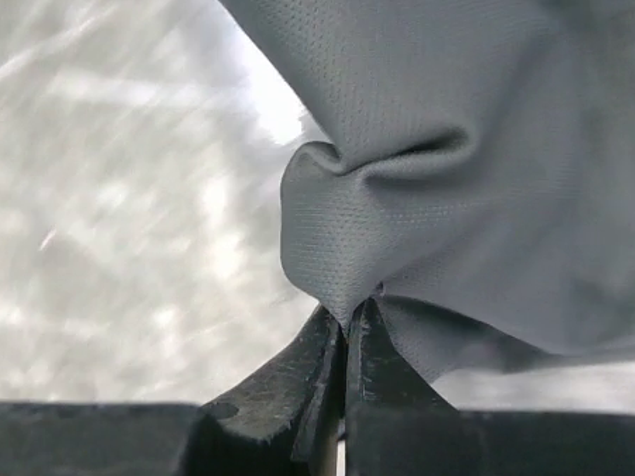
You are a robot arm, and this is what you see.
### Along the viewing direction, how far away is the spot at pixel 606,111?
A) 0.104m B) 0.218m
B)

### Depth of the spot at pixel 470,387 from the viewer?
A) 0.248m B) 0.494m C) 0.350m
A)

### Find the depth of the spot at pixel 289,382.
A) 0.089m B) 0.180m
A)

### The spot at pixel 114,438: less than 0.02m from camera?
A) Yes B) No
B)

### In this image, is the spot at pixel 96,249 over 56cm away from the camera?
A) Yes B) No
B)

